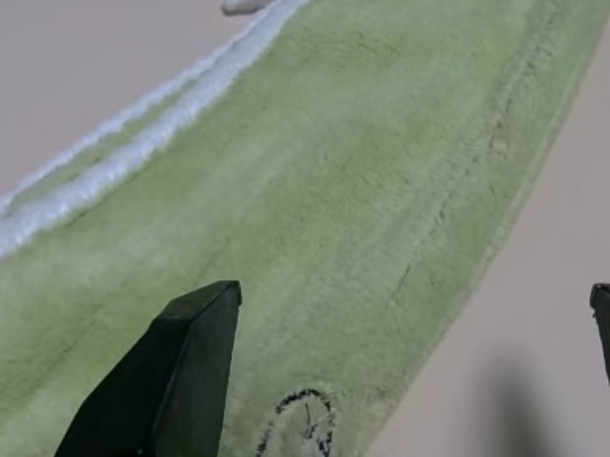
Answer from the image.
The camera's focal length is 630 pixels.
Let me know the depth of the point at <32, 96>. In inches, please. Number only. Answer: 8.8
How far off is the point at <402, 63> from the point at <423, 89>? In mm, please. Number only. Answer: 15
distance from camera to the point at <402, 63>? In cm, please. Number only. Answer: 22.0
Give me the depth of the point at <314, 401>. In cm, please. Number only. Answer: 14.7
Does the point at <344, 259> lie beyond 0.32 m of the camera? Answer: Nope.
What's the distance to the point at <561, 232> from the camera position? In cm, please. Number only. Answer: 18.6
